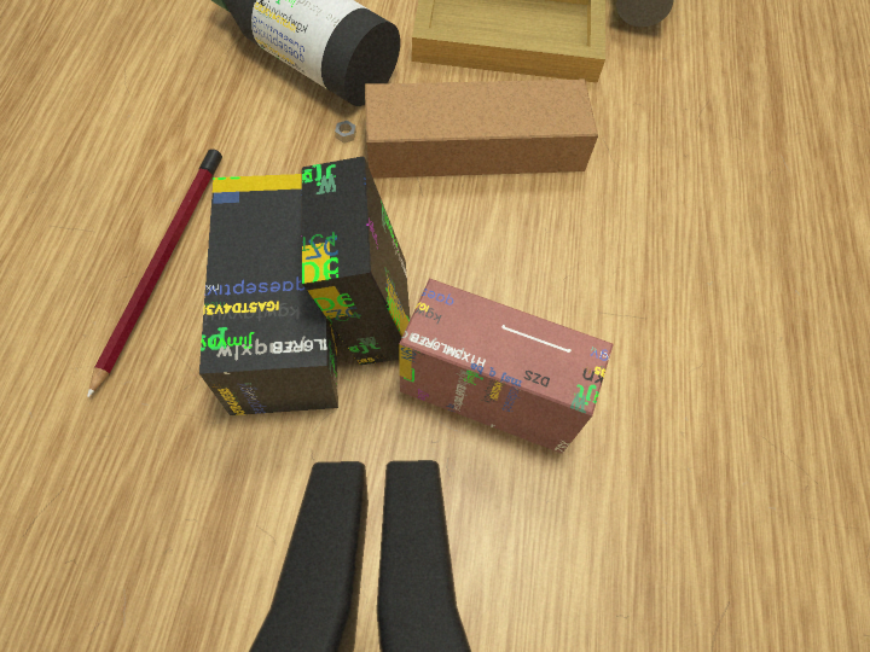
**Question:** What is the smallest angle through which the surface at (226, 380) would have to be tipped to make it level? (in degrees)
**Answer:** 90

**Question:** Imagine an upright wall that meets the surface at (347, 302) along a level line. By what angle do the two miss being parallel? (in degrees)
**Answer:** 0

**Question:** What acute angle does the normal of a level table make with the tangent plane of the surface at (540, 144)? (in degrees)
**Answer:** 0

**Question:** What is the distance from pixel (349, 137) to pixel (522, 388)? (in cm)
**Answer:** 17

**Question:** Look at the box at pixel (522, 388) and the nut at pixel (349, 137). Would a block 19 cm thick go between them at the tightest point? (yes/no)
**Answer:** No.

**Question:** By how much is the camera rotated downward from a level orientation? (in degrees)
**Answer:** 64

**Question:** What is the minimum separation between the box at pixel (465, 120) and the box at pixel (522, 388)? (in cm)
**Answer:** 9

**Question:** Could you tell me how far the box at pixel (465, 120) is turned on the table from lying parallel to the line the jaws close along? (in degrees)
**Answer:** 3

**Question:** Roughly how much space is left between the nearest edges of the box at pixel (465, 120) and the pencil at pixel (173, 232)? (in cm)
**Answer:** 7

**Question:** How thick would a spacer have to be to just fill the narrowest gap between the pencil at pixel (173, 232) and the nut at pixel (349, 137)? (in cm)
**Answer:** 6

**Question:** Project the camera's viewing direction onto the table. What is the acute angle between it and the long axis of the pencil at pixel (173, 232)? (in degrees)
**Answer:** 9

